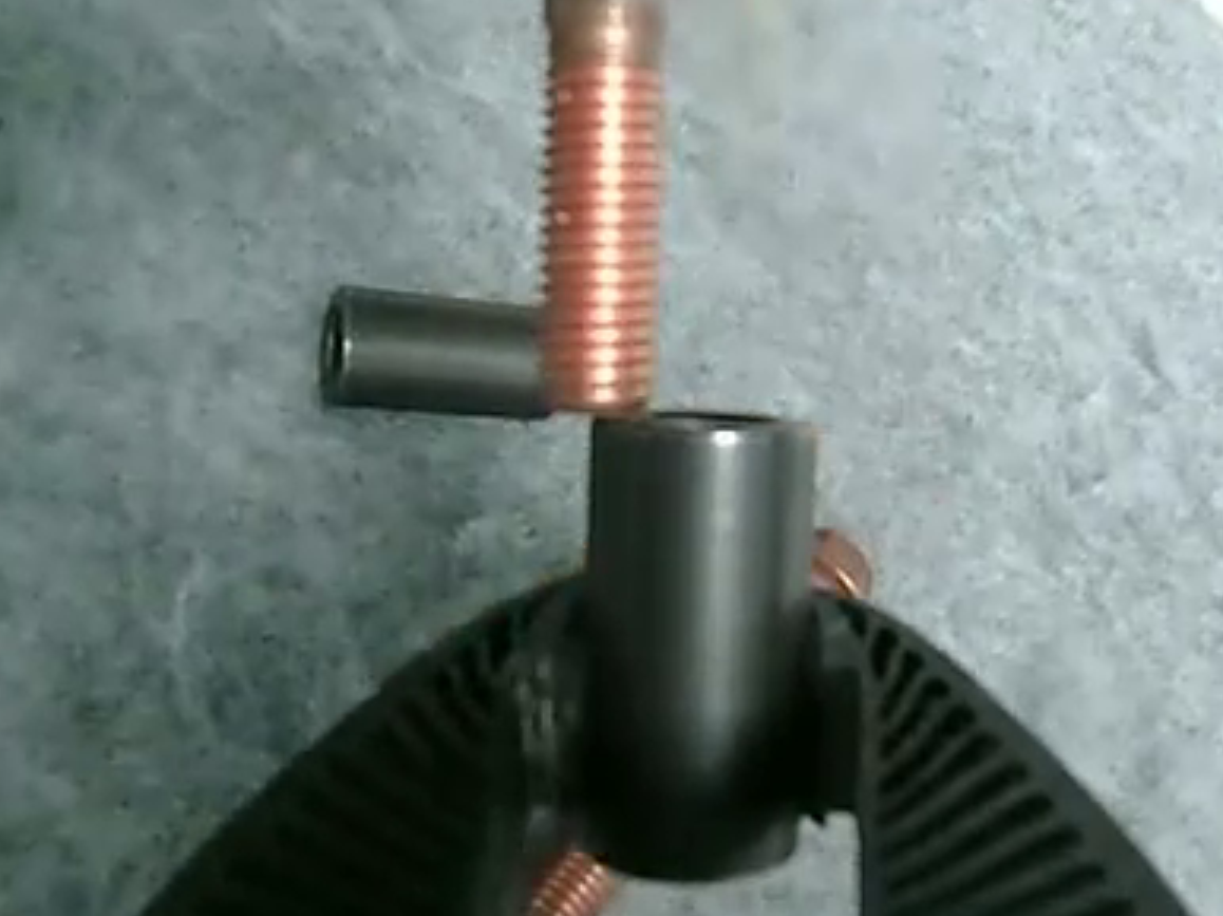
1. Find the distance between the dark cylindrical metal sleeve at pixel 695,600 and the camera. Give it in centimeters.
10.9 centimeters
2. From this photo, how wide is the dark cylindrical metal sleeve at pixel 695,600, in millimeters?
17 millimeters
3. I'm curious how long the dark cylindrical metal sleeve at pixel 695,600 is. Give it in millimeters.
36 millimeters
